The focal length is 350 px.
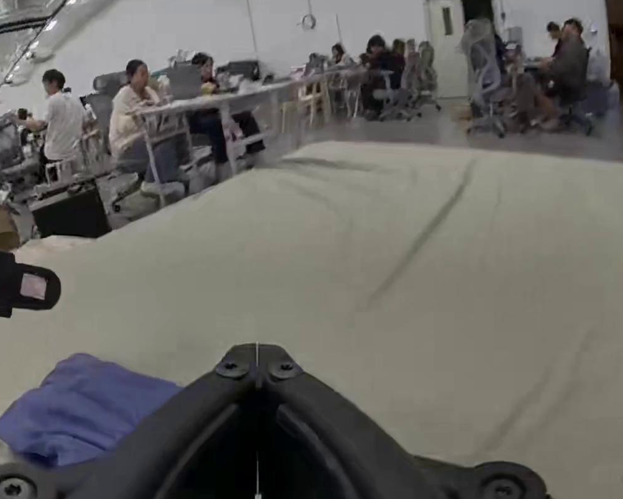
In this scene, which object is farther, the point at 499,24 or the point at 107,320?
the point at 499,24

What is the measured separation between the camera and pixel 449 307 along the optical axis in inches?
18.88

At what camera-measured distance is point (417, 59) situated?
439.1 cm

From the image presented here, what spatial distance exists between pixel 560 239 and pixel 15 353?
0.980 metres

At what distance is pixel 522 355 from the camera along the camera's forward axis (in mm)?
378

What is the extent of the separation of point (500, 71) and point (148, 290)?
376.7 centimetres

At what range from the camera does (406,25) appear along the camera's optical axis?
586.2cm

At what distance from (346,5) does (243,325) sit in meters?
7.763

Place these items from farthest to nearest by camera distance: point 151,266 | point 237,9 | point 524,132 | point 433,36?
1. point 237,9
2. point 433,36
3. point 524,132
4. point 151,266

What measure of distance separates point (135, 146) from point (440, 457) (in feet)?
8.464

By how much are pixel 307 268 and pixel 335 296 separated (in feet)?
0.324

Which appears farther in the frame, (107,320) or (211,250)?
(211,250)

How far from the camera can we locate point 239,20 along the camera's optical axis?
7691mm

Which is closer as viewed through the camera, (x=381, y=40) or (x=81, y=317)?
(x=81, y=317)

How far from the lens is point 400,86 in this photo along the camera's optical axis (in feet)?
14.153

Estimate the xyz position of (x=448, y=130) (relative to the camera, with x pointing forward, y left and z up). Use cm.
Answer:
(380.5, -164.6, 132.5)

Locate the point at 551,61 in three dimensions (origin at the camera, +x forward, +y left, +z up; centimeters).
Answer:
(284.5, -264.3, 180.7)

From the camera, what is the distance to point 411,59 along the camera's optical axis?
4.277m

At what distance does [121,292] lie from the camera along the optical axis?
592 millimetres

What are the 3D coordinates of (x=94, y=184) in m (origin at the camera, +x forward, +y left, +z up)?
(1.656, 1.181, 0.330)

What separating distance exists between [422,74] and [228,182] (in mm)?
4881

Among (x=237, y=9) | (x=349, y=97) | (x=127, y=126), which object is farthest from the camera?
(x=237, y=9)

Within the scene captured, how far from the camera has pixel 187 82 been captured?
2094mm
